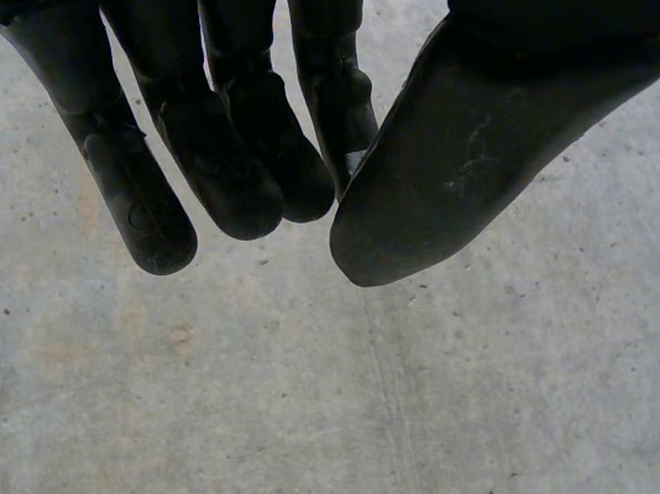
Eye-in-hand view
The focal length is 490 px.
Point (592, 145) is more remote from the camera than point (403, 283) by 14.8 centimeters.
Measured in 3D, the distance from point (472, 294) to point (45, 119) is 61.8 centimeters.
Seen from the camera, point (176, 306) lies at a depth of 58.2 centimeters.
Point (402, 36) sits 78.8 centimeters from the camera.
